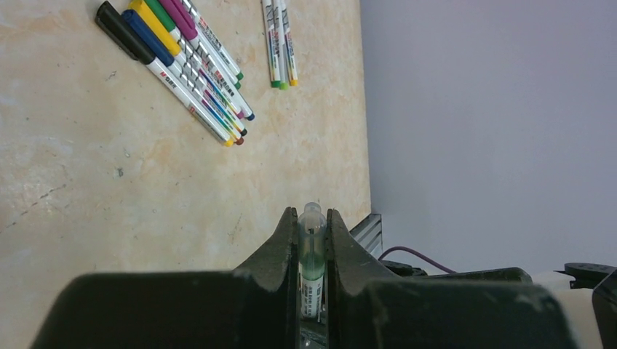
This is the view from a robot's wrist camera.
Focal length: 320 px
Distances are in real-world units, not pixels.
The spot at x=600, y=289 is how far from the spot at x=33, y=114?
Answer:
30.1cm
Depth comparison between the spot at x=33, y=114 and the spot at x=122, y=166: which is farther?
Answer:
The spot at x=122, y=166
Pick the farther one: the spot at x=554, y=152 or the spot at x=600, y=289.
Answer:
The spot at x=554, y=152
The spot at x=62, y=149 closer than the spot at x=361, y=112? True or false?
Answer:
True
Along the viewing direction, how far away is the spot at x=22, y=255?
Answer:
16.2cm
